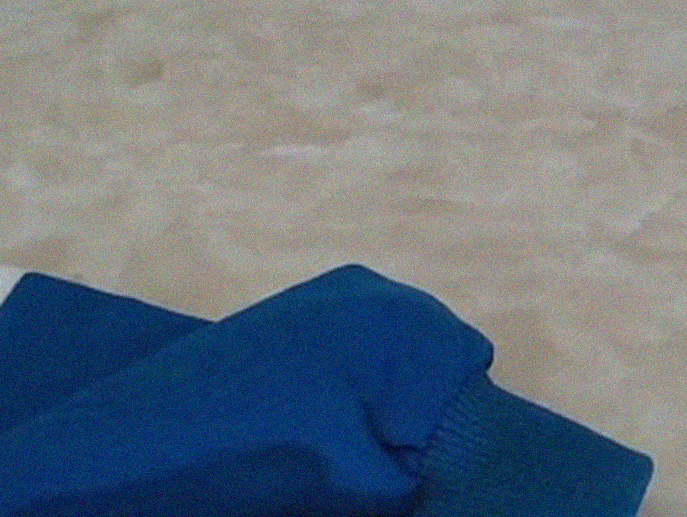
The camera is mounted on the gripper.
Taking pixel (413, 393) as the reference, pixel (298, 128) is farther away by 5.4 in.
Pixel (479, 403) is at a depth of 7.6 in.
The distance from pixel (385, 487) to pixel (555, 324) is 3.5 in.
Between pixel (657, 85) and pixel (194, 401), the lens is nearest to pixel (194, 401).
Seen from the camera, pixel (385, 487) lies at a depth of 7.1 in.
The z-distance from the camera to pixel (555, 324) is 9.9 in.
